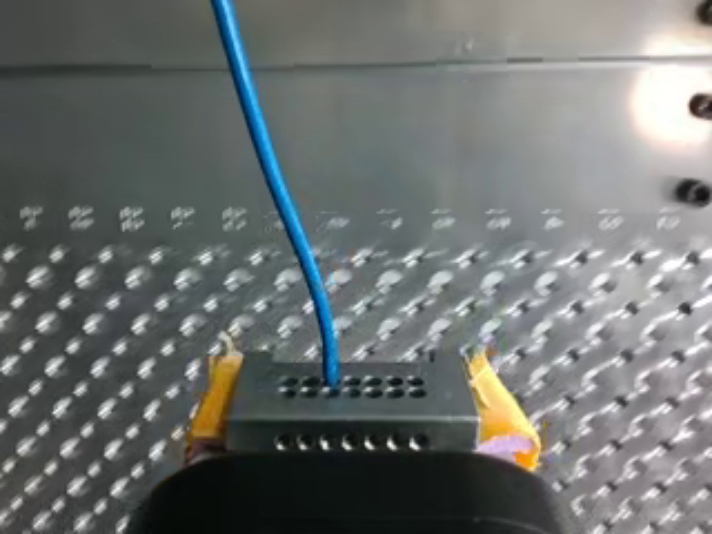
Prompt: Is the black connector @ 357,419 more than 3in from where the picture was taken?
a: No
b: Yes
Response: b: Yes

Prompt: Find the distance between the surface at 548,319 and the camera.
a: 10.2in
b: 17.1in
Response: a: 10.2in

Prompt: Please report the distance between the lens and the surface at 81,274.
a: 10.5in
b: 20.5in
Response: a: 10.5in

